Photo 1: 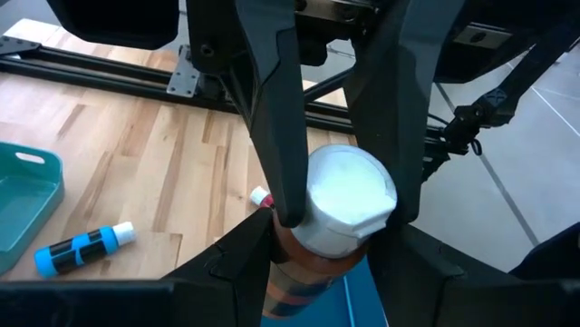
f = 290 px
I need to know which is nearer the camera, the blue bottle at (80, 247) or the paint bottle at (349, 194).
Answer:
the paint bottle
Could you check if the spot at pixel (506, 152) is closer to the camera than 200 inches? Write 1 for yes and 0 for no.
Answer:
1
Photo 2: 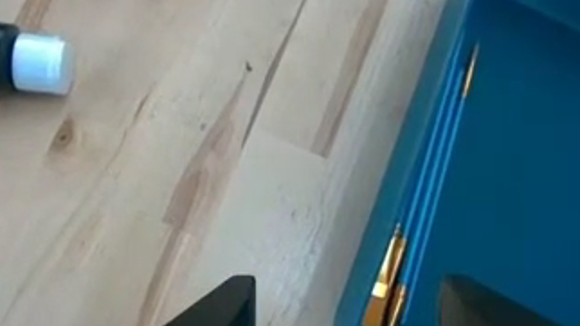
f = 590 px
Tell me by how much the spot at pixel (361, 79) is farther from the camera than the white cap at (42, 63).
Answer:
2.3 inches, approximately.
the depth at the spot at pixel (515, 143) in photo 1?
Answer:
Looks like 104.4 inches.
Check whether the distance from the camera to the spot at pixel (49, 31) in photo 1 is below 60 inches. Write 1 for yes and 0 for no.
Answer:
1
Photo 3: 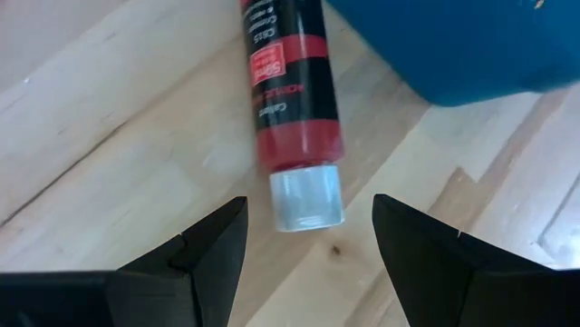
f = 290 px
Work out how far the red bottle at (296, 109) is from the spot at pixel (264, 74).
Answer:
Somewhere around 0.7 inches.
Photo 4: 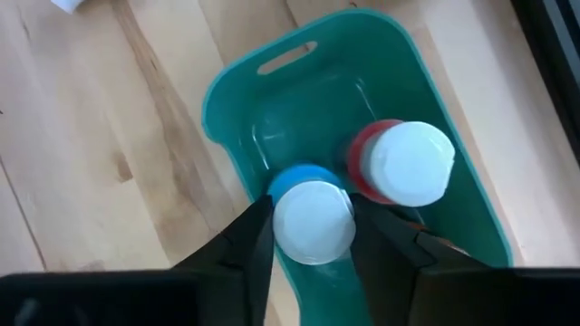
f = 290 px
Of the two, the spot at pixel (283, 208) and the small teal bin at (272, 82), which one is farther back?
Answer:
the small teal bin at (272, 82)
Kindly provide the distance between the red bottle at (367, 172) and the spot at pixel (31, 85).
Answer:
The distance is about 9.5 inches.
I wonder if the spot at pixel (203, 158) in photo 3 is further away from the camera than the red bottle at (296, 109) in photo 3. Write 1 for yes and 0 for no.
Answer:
1
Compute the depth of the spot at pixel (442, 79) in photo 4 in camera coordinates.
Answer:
Roughly 7.5 inches.
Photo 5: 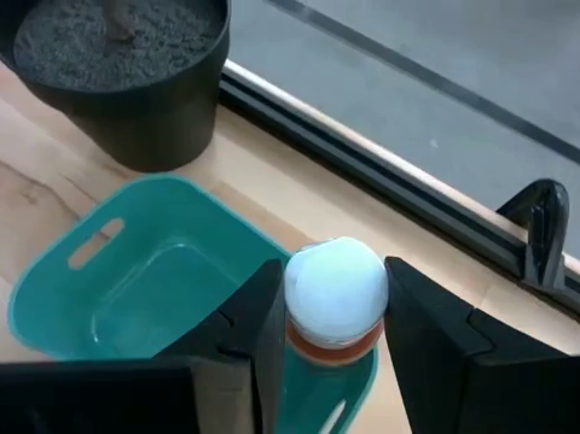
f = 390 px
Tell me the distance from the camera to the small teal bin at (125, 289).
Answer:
About 9.4 inches from the camera.
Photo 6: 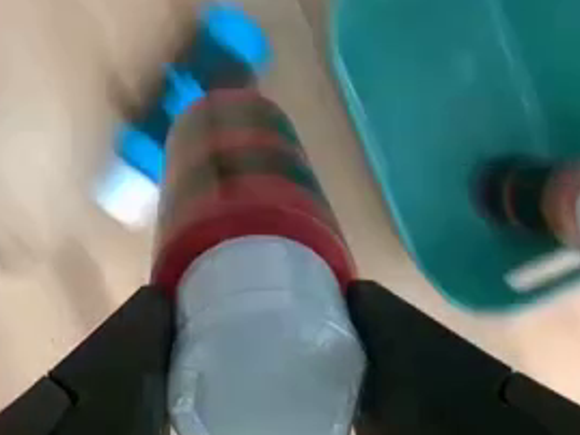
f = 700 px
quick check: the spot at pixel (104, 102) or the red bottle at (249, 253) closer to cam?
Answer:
It looks like the red bottle at (249, 253) is nearer.
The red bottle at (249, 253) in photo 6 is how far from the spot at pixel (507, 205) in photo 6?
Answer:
Straight line: 9.4 inches.
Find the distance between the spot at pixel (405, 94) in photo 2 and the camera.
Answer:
The spot at pixel (405, 94) in photo 2 sits about 13.1 inches away.
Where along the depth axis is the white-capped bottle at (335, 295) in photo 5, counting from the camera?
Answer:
Around 3.8 inches.
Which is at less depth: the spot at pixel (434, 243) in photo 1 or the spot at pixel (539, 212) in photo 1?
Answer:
The nearer one is the spot at pixel (434, 243) in photo 1.
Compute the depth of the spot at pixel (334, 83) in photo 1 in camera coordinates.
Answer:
22.6 inches or so.
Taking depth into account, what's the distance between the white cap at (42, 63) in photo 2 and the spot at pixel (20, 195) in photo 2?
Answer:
~2.5 inches
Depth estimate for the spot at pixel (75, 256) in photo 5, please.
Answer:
Roughly 8.2 inches.
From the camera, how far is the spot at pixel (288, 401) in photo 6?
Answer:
Looks like 3.6 inches.
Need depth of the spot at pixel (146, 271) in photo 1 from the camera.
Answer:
Close to 14.7 inches.
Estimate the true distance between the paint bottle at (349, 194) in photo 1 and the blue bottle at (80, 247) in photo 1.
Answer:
Close to 15.0 inches.
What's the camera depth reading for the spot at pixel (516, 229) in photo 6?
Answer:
Approximately 12.6 inches.
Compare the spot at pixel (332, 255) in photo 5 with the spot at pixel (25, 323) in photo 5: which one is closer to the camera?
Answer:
The spot at pixel (332, 255) in photo 5 is in front.
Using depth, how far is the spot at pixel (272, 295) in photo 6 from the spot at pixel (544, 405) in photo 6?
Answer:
Around 1.3 inches, point to point.
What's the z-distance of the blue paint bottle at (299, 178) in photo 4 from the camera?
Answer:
The depth is 4.0 inches.
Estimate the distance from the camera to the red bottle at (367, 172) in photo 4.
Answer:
Around 4.0 inches.
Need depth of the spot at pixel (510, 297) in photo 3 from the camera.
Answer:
It's roughly 2.0 inches from the lens.
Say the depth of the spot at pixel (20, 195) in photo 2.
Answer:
It's roughly 11.1 inches from the lens.
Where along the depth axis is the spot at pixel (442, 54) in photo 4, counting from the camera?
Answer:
It's 7.4 inches away.
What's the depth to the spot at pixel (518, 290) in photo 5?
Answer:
That's 10.0 inches.
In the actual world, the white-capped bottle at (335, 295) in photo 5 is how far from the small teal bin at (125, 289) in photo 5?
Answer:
approx 7.1 inches
